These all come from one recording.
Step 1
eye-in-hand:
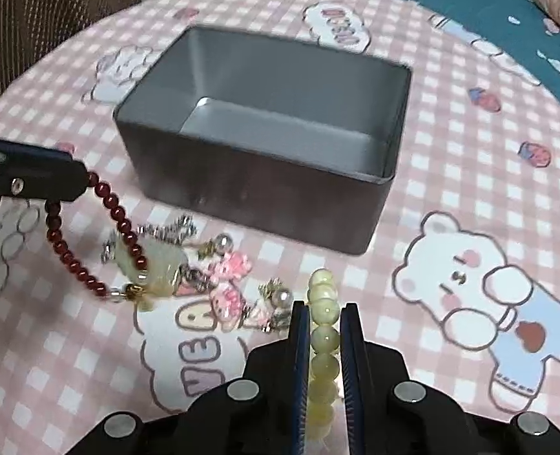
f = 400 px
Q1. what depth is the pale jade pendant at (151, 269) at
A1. 214mm

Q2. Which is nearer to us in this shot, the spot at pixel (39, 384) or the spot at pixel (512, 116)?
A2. the spot at pixel (39, 384)

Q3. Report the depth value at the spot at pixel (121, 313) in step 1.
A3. 203mm

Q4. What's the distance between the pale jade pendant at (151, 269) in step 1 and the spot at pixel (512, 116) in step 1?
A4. 300mm

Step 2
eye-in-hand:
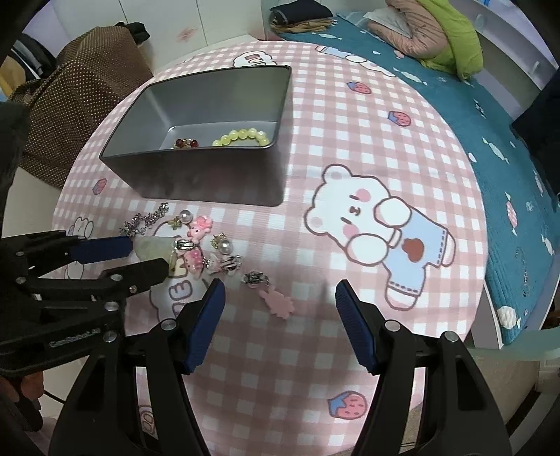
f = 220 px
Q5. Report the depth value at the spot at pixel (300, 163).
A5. 180mm

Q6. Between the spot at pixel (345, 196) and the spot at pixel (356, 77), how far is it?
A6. 193mm

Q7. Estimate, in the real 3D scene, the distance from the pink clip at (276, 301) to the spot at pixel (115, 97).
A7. 710mm

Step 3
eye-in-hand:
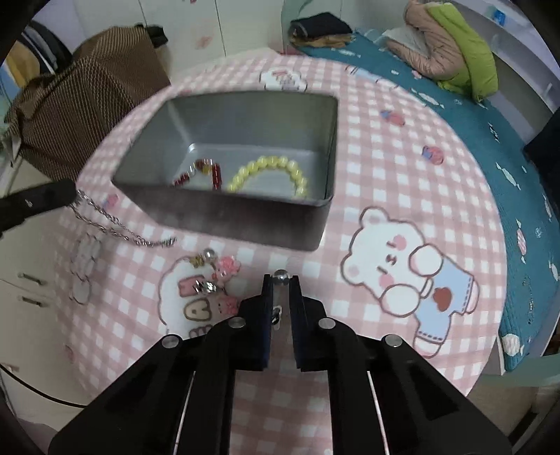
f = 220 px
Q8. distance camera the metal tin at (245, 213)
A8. 115mm

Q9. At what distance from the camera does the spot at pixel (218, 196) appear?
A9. 102mm

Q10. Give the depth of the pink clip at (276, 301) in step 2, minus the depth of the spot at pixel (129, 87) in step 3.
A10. -286mm

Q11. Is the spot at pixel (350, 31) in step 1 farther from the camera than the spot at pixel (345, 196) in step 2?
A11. yes

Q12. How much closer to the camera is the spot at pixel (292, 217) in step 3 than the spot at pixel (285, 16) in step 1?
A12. 247mm

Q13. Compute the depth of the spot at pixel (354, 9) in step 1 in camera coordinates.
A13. 364mm

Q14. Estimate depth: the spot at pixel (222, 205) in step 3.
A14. 111mm

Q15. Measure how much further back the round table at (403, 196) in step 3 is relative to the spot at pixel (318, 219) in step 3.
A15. 59mm

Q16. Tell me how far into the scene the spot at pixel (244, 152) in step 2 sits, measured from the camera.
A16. 108mm

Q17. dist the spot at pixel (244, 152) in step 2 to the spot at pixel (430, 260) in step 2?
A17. 159mm

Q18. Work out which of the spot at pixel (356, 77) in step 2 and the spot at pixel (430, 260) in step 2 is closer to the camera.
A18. the spot at pixel (430, 260) in step 2

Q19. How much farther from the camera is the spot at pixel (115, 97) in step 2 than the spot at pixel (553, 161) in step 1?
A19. 152mm

